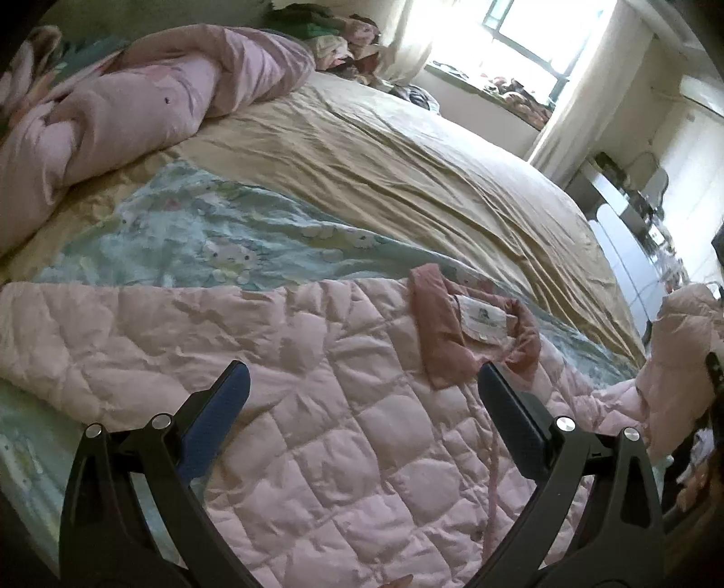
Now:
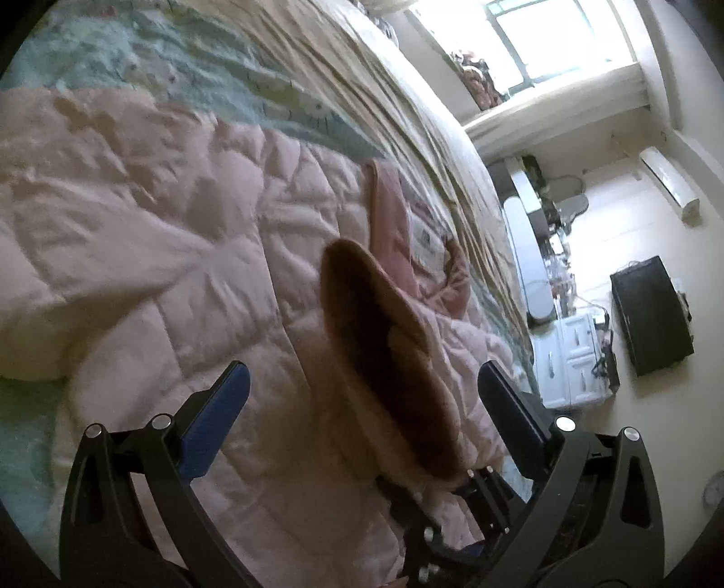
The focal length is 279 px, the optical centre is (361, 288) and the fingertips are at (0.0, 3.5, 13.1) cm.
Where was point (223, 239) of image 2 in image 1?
[304, 372]
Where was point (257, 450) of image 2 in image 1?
[333, 488]
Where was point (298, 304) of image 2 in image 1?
[362, 401]
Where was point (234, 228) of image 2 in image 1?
[310, 364]
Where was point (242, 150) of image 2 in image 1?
[307, 308]
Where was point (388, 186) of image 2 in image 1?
[428, 289]
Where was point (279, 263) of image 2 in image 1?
[345, 378]
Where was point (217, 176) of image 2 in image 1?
[293, 334]
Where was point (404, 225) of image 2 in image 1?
[450, 317]
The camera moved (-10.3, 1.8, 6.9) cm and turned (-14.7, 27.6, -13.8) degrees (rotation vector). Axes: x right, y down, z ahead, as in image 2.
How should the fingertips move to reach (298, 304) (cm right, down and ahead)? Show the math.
Match in image 1: (362, 401)
Lens distortion: small
With the camera's turn undone = (362, 401) rotated by (14.7, -27.6, 13.8) degrees = (200, 313)
Disparity in x = 200 - 298 = -98 px
Pixels from centre = 200 - 361 = -161 px
Depth = (focal length × move right - pixels from centre × move ahead) / disparity = (279 × (-10.3) - (-161) × 6.9) / (-98) = (-2873.7 - (-1110.9)) / (-98) = -1762.8 / (-98) = 18.0 cm
Right of the camera = (x - centre x) × depth / focal length = (298 - 361) × 18.0 / 279 = -4.1 cm
Down from the camera = (y - centre y) × depth / focal length = (304 - 288) × 18.0 / 279 = 1.0 cm
Offset = (right, down, depth) - fingertips = (-4.1, 1.0, 18.0) - (0.0, 3.5, 13.1) = (-4.1, -2.5, 4.9) cm
If I closed now, would that point be between the fingertips? no
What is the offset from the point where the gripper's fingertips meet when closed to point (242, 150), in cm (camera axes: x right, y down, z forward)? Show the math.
Match in image 1: (307, 308)
Lens distortion: too large to triangulate
Depth ≈ 16.6 cm
Right of the camera ≈ -8.4 cm
Down from the camera ≈ -9.7 cm
Offset = (right, down, depth) - fingertips = (-8.4, -9.7, 16.6) - (0.0, 3.5, 13.1) = (-8.4, -13.2, 3.5) cm
If I closed now, would that point be between the fingertips? no
